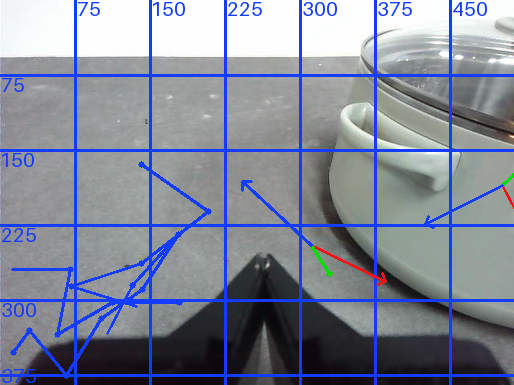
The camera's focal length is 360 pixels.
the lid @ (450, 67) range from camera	32.9 cm.
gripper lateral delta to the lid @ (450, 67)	16.8 cm to the right.
